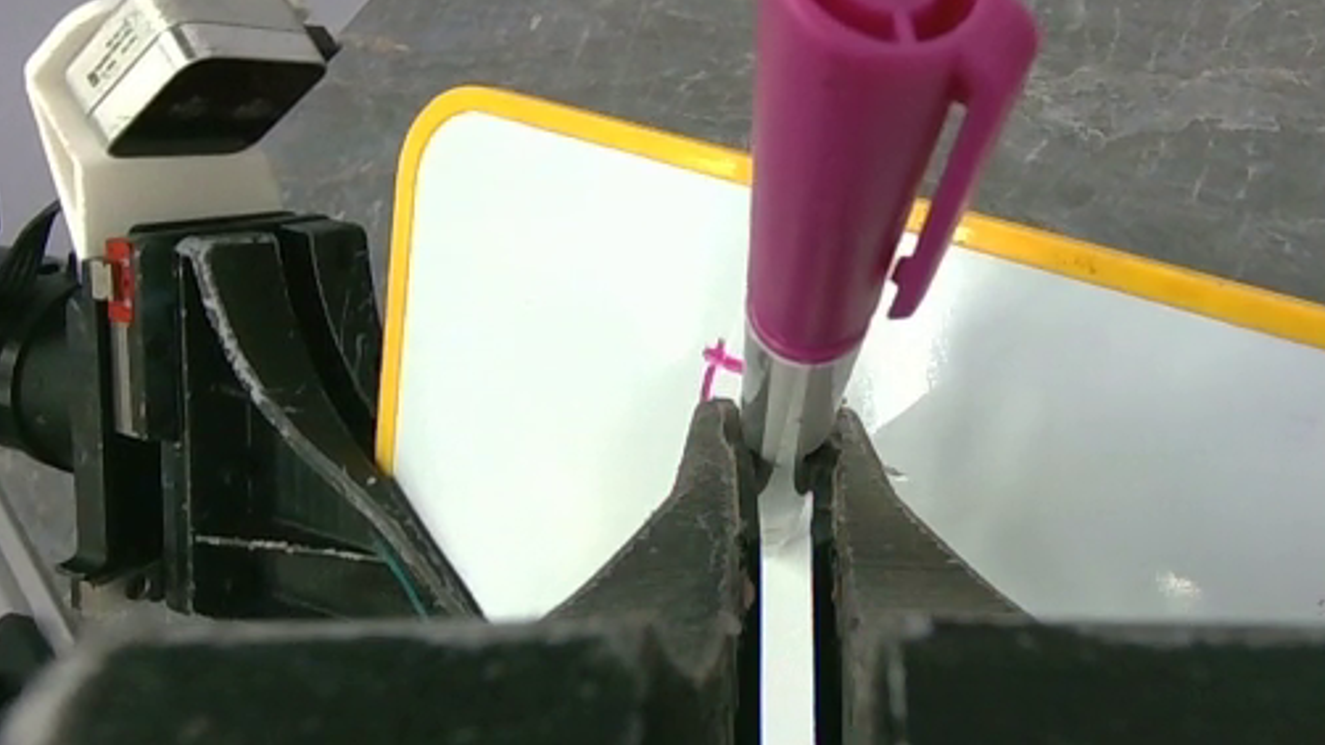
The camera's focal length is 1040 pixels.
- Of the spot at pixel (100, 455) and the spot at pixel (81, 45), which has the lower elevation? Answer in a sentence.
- It's the spot at pixel (100, 455).
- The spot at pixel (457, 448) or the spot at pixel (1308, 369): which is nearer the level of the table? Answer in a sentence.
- It's the spot at pixel (457, 448).
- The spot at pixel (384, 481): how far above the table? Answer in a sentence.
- It's 5.6 inches up.
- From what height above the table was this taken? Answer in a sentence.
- The camera is at 13.1 inches.
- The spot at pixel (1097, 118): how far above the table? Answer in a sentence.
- It's 0.0 inches up.
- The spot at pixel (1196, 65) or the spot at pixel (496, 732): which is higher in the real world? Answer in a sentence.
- It's the spot at pixel (496, 732).
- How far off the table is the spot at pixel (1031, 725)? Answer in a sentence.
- Its height is 11.6 inches.
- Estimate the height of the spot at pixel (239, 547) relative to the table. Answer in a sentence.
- Its height is 5.7 inches.
